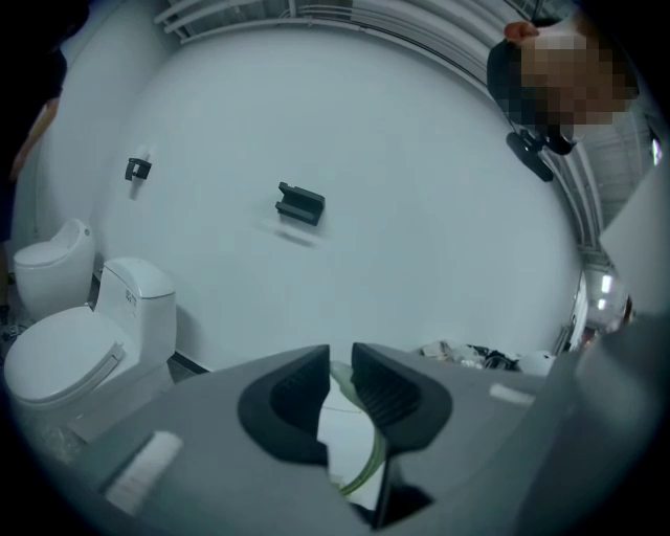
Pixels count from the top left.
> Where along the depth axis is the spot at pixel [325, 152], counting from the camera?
Around 577 mm.
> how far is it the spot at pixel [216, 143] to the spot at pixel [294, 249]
Around 677 mm.
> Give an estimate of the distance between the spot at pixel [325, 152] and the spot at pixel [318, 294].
Around 604 mm.
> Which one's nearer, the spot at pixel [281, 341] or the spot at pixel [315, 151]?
The spot at pixel [315, 151].
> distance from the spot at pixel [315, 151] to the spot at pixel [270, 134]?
Around 233 mm.
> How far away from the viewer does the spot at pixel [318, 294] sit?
Around 648 mm.
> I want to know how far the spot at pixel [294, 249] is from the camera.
Around 622 mm.
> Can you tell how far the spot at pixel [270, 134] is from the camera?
Around 549 mm.
